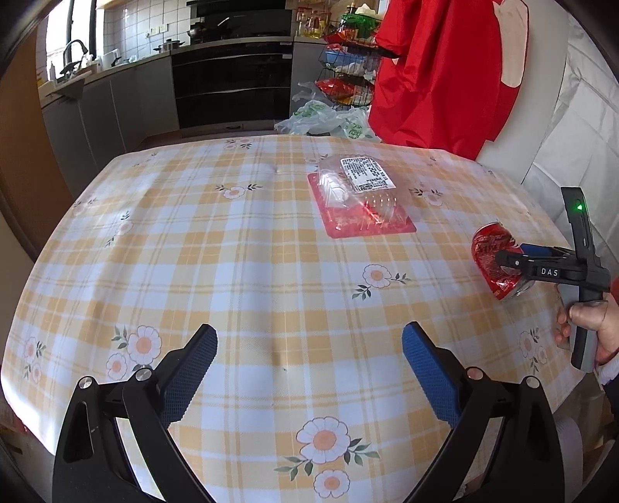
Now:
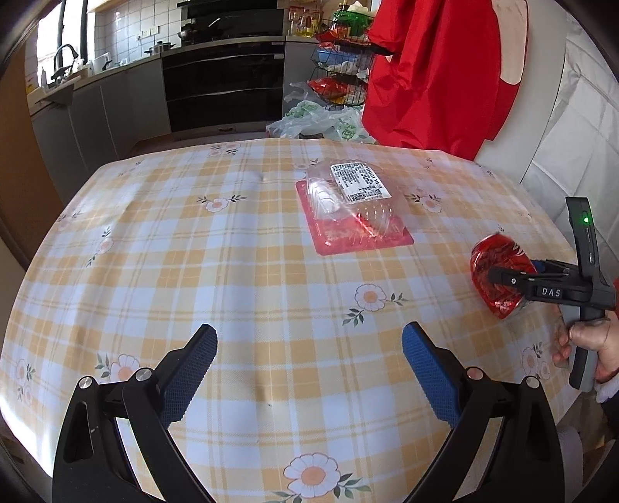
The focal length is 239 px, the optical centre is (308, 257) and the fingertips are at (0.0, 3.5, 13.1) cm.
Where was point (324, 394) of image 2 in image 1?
[335, 359]
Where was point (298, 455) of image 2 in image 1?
[310, 418]
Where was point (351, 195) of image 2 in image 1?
[359, 185]
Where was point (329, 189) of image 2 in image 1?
[339, 180]
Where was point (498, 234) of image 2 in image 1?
[498, 224]
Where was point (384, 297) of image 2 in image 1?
[389, 276]
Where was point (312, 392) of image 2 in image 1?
[324, 357]
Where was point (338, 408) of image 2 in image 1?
[348, 373]
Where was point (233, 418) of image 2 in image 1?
[249, 382]
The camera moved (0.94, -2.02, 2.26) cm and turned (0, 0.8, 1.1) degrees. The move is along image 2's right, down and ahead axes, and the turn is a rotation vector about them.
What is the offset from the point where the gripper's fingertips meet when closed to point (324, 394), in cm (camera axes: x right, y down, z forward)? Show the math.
Same point in image 1: (335, 359)
Lens distortion: too large to triangulate
Estimated depth ~ 15.8 cm
Right of the camera ~ 1.2 cm
Down from the camera ~ 10.3 cm
Offset = (right, down, depth) - fingertips = (1.2, 10.3, 15.8) - (0.0, 3.5, 13.1) = (1.2, 6.8, 2.7) cm
Would the fingertips close on that exact spot? no
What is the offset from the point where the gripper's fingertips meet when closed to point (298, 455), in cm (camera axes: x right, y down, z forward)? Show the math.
Same point in image 1: (310, 418)
Lens distortion: too large to triangulate
Estimated depth ~ 12.5 cm
Right of the camera ~ -0.7 cm
Down from the camera ~ 14.0 cm
Offset = (right, down, depth) - fingertips = (-0.7, 14.0, 12.5) - (0.0, 3.5, 13.1) = (-0.7, 10.5, -0.6) cm
Would the fingertips close on that exact spot? no
